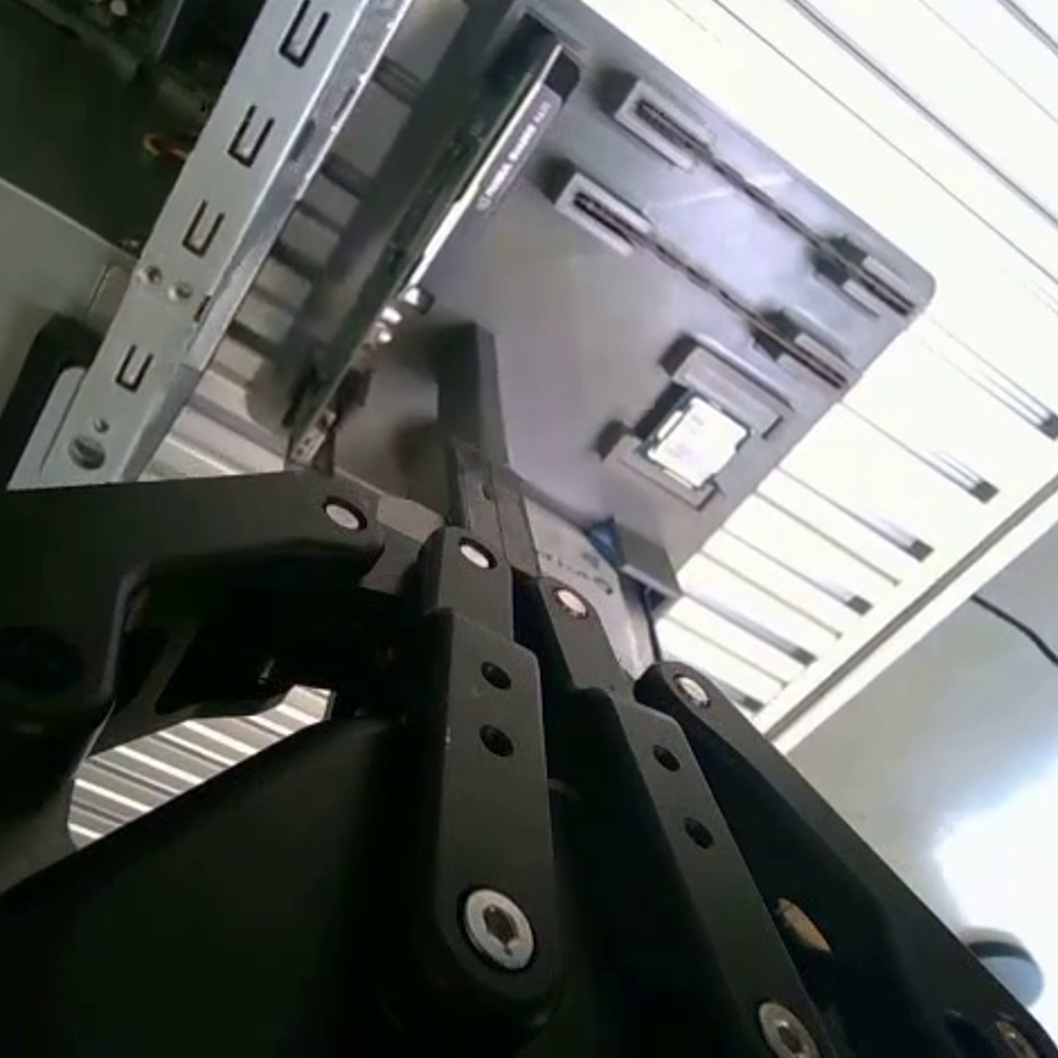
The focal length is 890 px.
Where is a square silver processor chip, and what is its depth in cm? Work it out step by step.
Pixel: (696, 440)
Opposite edges: (670, 476), (720, 409)
Apparent span = √((720 − 670)² + (476 − 409)²) = 84 px
Physical span ≈ 3.6 cm
Distance from the camera = focal length × physical span / apparent span = 890 × 3.6 / 84 = 38.1 cm
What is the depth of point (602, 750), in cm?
9.3
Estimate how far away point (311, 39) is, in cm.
16.9
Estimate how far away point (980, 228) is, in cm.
35.1
